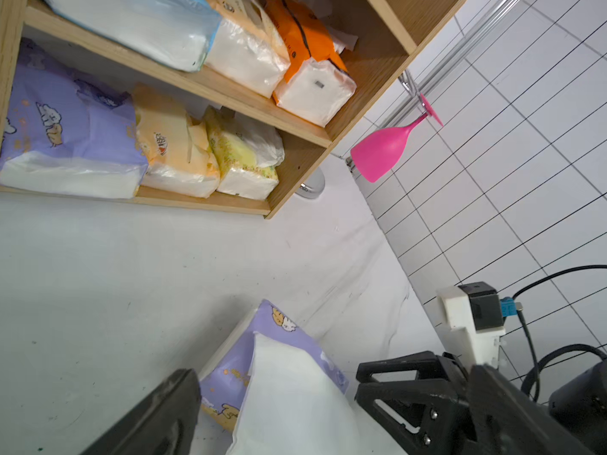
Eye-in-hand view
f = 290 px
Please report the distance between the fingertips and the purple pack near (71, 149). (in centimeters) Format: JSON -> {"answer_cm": 28.4}
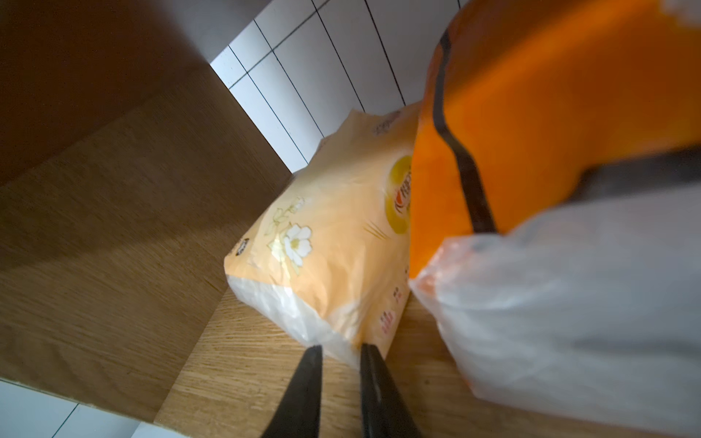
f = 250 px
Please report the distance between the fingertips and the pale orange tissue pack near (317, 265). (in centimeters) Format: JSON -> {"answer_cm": 3.5}
